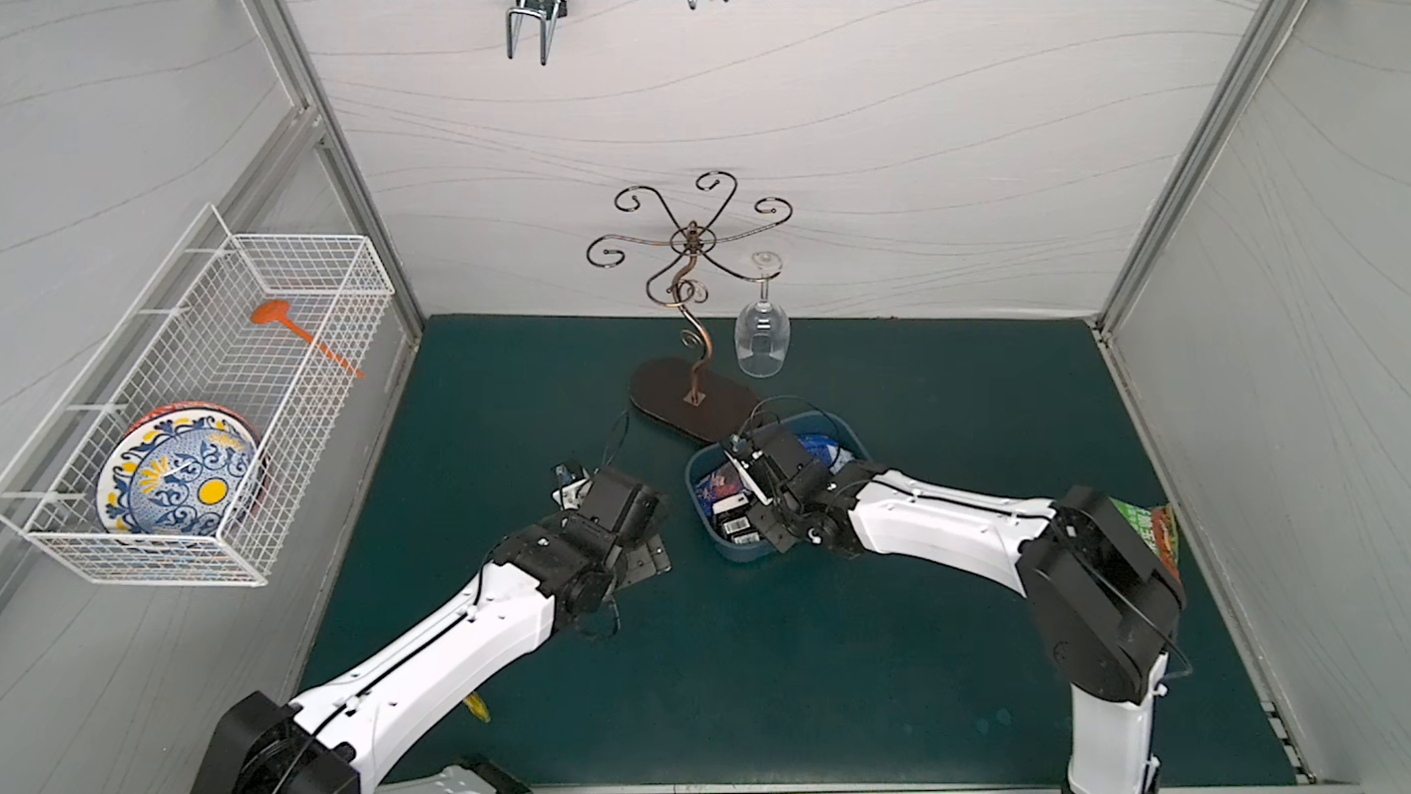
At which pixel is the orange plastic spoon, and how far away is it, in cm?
(273, 311), 79.4 cm
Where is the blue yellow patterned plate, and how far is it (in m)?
(176, 469), 0.632 m
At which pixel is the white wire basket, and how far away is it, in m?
(198, 436), 0.631 m
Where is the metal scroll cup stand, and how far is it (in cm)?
(698, 397), 111.1 cm
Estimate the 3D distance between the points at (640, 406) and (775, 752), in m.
0.511
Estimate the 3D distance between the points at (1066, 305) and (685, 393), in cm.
68.1
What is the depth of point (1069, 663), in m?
0.523
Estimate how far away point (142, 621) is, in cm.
68.7
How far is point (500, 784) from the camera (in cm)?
65.8
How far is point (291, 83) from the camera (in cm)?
91.0
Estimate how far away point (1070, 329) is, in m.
1.245
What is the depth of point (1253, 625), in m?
0.958
